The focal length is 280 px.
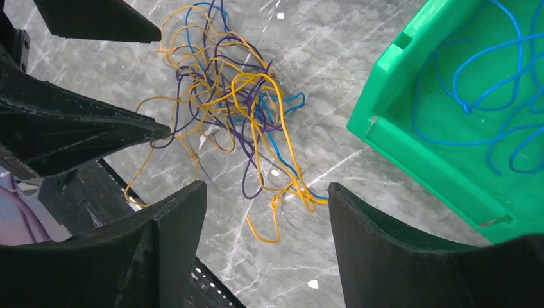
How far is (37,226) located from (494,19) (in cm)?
60.1

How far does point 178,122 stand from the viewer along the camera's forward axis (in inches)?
11.99

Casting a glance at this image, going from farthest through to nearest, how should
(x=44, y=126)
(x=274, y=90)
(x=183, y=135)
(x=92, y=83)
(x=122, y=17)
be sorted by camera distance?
1. (x=92, y=83)
2. (x=183, y=135)
3. (x=274, y=90)
4. (x=122, y=17)
5. (x=44, y=126)

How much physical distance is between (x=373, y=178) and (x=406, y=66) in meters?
0.097

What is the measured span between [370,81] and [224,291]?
10.01 inches

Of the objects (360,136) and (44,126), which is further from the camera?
(360,136)

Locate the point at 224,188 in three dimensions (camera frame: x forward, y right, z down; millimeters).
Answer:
(284, -54, 36)

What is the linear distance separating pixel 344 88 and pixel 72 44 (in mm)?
374

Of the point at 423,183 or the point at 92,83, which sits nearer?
the point at 423,183

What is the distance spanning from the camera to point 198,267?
0.304 metres

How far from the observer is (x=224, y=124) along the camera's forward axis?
0.918 feet

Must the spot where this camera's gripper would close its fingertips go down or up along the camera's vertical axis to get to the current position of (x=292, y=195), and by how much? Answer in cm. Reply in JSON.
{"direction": "down", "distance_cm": 2.0}

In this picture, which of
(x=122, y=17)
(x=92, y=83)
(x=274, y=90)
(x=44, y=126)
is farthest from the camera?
(x=92, y=83)

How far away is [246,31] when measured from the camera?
10.44 inches

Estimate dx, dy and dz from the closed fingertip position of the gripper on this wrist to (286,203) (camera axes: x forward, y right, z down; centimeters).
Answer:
(10.8, 1.4, 2.8)

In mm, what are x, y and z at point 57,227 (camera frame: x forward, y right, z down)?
(401, -320, 109)

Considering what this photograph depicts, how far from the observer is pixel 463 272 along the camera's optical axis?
0.045m

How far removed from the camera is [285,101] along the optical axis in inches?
9.94

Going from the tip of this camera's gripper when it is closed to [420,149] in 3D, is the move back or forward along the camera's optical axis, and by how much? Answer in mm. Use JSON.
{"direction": "forward", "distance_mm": 21}

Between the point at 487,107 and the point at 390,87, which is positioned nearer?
the point at 390,87

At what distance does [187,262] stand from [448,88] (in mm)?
204

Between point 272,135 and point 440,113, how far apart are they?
0.136 meters

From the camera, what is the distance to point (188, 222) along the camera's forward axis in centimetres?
11.6

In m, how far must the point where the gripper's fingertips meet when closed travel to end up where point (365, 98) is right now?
0.081

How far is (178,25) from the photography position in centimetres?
29.7

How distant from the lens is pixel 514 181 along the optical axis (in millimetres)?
185

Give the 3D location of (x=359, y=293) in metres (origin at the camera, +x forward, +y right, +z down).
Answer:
(0.090, 0.027, 0.046)
